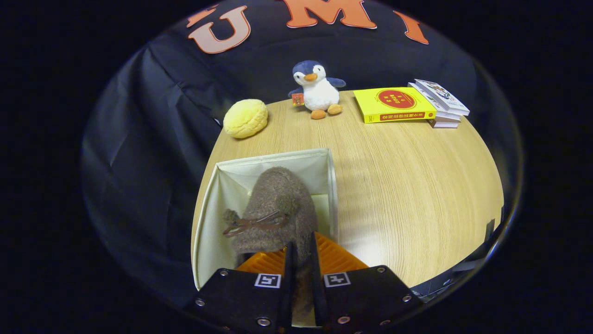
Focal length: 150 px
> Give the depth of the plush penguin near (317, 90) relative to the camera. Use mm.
Approx. 398 mm.
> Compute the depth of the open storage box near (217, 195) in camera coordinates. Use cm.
Approx. 22.7 cm.
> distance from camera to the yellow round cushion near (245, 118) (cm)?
Approx. 42.9 cm.
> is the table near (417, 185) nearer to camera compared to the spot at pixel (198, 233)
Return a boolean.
False
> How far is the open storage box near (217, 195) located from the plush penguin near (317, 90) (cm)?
Approx. 41.8 cm.
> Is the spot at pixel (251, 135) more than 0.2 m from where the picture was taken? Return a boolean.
True
